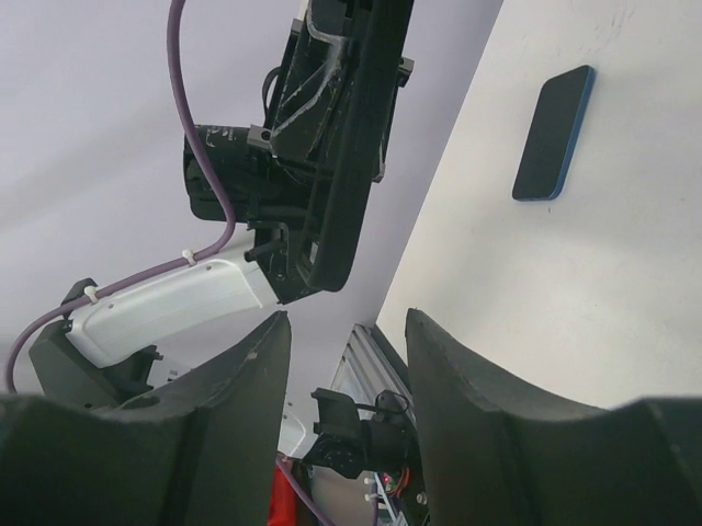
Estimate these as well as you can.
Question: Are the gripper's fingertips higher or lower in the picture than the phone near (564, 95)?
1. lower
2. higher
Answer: 1. lower

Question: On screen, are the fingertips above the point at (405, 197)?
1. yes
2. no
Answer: 2. no

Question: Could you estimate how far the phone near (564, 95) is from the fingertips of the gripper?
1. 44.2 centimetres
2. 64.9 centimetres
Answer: 1. 44.2 centimetres

